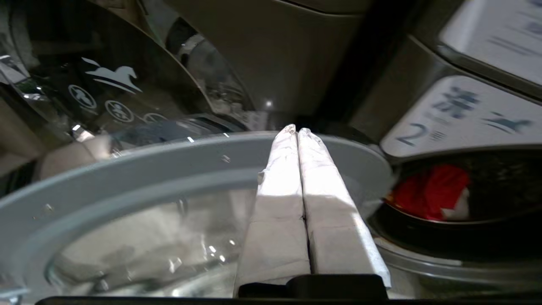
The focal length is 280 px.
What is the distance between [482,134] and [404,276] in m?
0.57

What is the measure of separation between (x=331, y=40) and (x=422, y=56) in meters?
0.09

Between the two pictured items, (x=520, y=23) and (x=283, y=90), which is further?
(x=283, y=90)

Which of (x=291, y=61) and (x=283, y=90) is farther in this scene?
(x=283, y=90)

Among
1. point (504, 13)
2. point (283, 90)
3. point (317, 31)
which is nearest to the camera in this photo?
point (504, 13)

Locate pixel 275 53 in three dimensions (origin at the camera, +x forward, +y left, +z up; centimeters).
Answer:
(32.1, -0.9, 11.3)

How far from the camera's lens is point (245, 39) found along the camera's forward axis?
31.1 cm

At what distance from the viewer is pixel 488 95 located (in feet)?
0.92

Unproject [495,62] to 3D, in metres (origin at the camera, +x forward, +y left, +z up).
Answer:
(0.254, -0.212, 0.082)

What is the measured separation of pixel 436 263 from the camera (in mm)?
679

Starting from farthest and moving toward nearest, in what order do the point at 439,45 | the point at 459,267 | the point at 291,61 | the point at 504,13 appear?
the point at 459,267
the point at 291,61
the point at 439,45
the point at 504,13

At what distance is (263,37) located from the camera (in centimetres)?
30.5

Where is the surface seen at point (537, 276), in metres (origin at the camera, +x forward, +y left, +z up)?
(0.634, -0.630, -0.289)

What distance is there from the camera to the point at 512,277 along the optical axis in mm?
664

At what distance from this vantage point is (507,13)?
0.725 feet

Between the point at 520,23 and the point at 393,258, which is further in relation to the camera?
the point at 393,258

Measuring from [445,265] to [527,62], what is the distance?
1.987 ft

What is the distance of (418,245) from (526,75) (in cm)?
52.3

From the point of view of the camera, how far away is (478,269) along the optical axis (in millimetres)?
662

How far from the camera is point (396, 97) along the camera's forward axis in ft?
1.04

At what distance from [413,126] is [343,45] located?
0.14 meters

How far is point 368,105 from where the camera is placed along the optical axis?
344 millimetres

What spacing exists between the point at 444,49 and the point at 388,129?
4.82 inches
